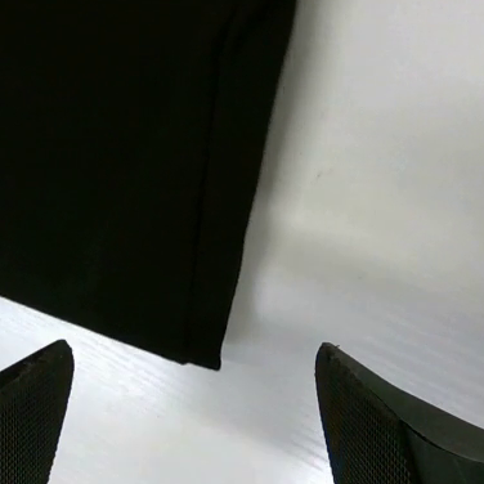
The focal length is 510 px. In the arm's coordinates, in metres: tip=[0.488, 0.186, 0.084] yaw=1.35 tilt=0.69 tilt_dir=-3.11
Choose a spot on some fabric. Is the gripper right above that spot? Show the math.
Fabric: at (50, 143)
Going straight down, the gripper lands at: (230, 303)
Gap right in the picture ≈ -0.076 m
Gap up in the picture ≈ 0.065 m
Picture right, in the arm's axes = (cos(yaw), sin(yaw)) = (cos(1.35), sin(1.35)) = (0.219, 0.976)
Picture up, in the arm's axes = (-sin(yaw), cos(yaw)) = (-0.976, 0.219)
Move = gap right × picture right + gap up × picture up = -0.076 × (0.219, 0.976) + 0.065 × (-0.976, 0.219) = (-0.080, -0.060) m
Goal = tip + move = (0.488, 0.186) + (-0.080, -0.060) = (0.408, 0.126) m
Distance to move = √((-0.080)² + (-0.060)²) = 0.100 m
Lined up (within 0.02 m)? 0.100 ≥ 0.02, so no
